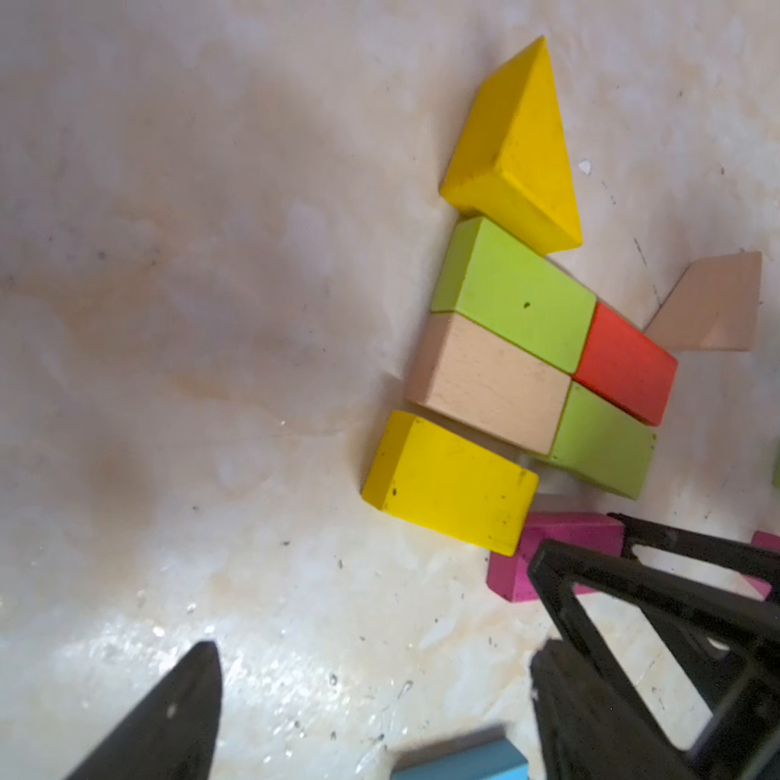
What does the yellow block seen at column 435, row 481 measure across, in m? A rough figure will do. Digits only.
0.03
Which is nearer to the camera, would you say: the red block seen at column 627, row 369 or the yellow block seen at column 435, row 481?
yellow block
